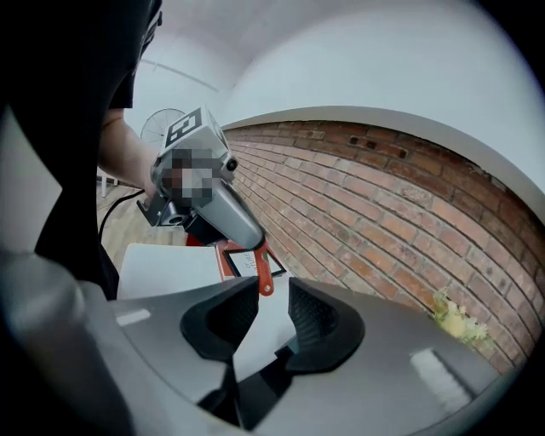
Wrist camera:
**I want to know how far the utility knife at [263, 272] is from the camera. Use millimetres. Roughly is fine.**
Approximately 121 mm

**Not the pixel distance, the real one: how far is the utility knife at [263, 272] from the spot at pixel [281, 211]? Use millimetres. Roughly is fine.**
Approximately 549 mm

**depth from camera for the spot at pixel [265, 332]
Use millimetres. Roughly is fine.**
Approximately 268 mm

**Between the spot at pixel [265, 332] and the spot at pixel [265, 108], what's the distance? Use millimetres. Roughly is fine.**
Approximately 1081 mm

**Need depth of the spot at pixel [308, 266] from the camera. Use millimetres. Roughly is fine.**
Approximately 508 mm

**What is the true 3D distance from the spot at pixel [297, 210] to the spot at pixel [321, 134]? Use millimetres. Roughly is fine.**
Approximately 392 mm

